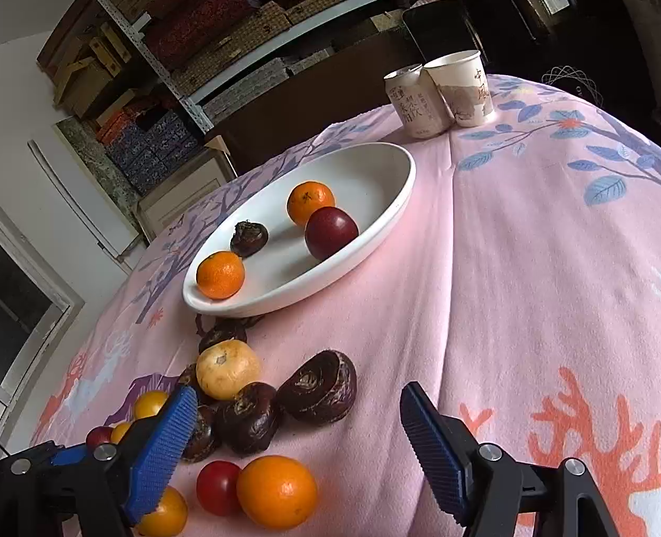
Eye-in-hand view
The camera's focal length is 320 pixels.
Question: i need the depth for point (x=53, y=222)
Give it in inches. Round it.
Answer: 43 inches.

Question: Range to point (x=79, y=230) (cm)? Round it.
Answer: 121 centimeters.

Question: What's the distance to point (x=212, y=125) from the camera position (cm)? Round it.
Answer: 126 centimeters.

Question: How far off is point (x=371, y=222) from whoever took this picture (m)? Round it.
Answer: 0.28 meters.

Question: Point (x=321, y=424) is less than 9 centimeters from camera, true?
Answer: No.

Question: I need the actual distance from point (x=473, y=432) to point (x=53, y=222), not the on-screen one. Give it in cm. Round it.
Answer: 167 centimeters.

